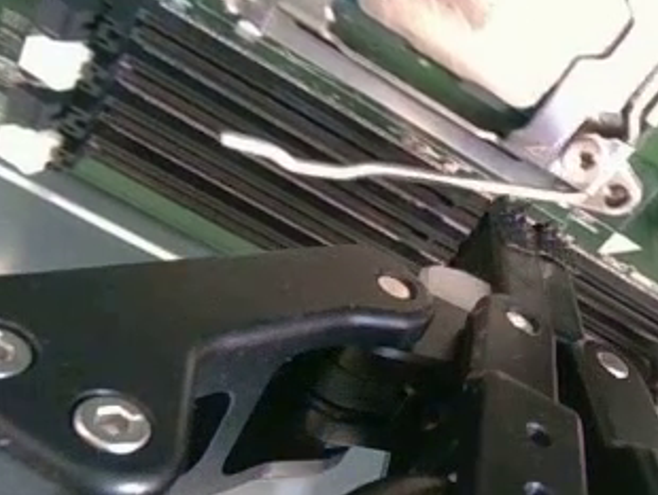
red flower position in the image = not visible
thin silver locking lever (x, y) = (x=355, y=171)
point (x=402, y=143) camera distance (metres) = 0.17
